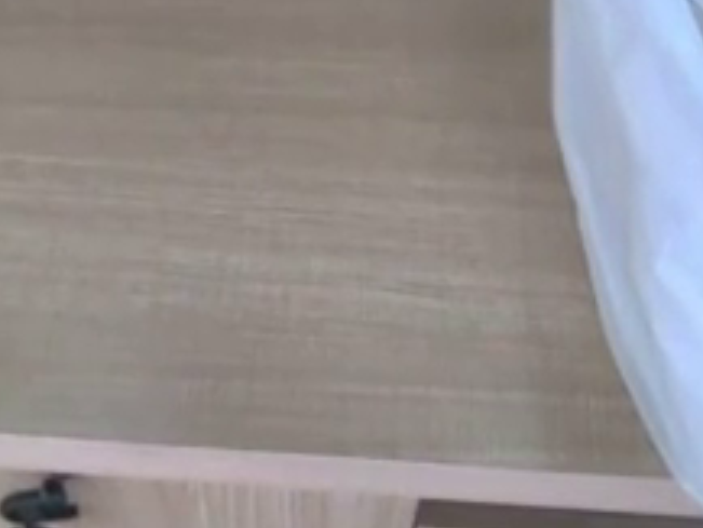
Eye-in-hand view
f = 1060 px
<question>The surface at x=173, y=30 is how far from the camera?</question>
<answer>About 0.510 m.</answer>
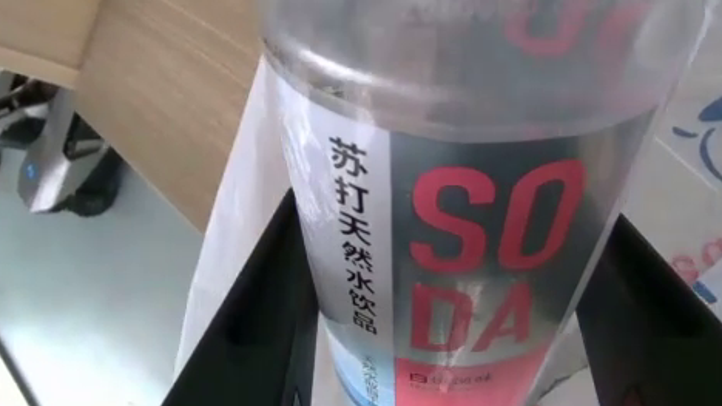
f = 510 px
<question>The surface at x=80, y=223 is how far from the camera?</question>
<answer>About 1.741 m.</answer>
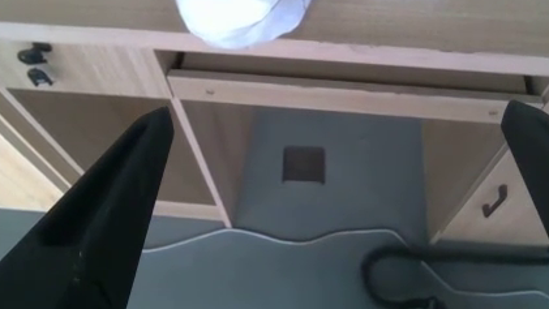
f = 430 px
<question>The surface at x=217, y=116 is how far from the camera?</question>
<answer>About 0.877 m.</answer>
